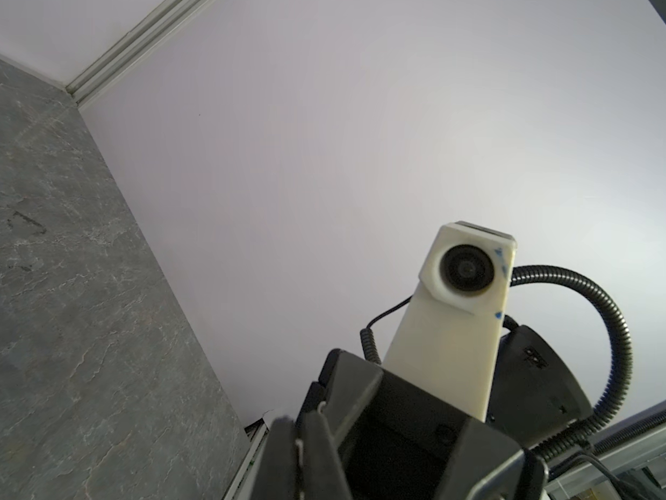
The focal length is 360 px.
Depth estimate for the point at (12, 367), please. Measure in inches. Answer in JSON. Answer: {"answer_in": 12.3}
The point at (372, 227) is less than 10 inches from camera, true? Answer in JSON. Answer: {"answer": false}
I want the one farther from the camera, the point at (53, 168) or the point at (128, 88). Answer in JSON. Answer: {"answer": "point at (128, 88)"}
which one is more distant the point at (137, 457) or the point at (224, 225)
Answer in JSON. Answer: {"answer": "point at (224, 225)"}
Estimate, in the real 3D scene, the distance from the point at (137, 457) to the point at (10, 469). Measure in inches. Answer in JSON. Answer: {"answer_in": 5.4}
